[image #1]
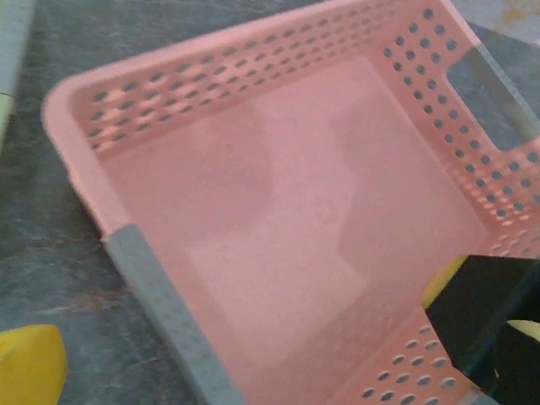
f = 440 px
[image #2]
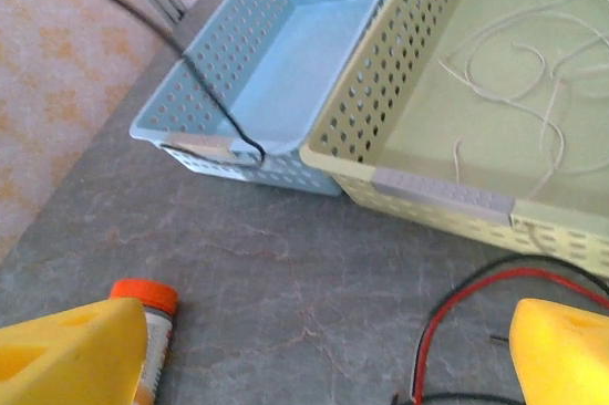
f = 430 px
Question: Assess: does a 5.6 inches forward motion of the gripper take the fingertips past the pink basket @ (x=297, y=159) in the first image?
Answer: no

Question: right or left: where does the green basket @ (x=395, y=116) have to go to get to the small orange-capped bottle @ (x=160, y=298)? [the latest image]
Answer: left

